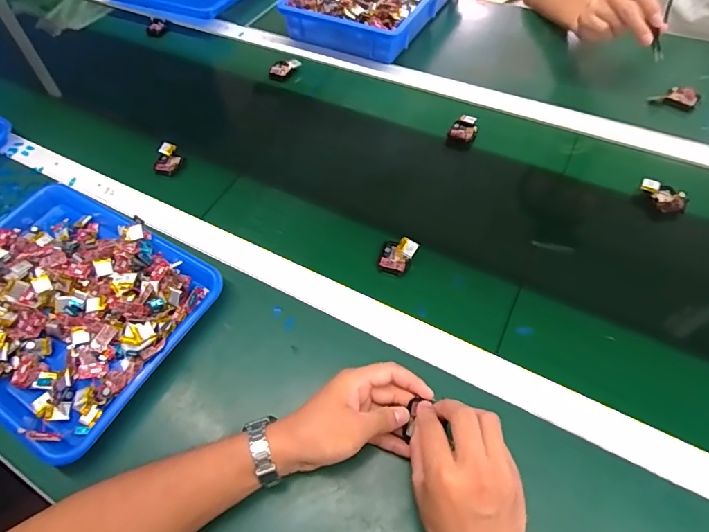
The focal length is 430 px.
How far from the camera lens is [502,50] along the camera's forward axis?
0.814m

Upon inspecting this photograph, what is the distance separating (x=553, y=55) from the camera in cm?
80.1

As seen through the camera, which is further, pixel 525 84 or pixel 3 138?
pixel 525 84

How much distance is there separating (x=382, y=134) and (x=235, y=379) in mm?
417

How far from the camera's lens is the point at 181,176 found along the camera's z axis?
0.617 m

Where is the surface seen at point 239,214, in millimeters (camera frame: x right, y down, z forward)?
(-159, -71, 586)

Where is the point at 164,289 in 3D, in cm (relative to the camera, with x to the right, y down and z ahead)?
(-21.8, 2.8, 48.1)

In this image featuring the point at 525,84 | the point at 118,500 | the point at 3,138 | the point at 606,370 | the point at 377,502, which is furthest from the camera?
the point at 525,84

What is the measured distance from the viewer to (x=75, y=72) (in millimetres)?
1368

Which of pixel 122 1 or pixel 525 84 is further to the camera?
pixel 122 1

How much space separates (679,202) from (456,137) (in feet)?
0.947

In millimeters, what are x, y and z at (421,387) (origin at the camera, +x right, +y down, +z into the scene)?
(59, 110, 398)

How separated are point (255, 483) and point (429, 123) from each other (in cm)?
53.7

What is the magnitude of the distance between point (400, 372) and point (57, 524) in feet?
0.990

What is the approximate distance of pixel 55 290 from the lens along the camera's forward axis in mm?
482

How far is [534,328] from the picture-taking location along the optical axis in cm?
58.0

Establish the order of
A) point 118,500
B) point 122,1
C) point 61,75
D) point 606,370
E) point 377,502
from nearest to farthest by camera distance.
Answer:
point 118,500
point 377,502
point 606,370
point 122,1
point 61,75

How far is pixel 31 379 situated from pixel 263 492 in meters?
0.282

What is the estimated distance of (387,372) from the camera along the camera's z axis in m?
0.395

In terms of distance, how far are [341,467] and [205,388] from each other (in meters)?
0.163

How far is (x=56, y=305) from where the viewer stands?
1.530ft

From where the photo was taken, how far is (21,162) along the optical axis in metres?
0.653

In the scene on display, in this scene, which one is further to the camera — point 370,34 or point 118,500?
point 370,34
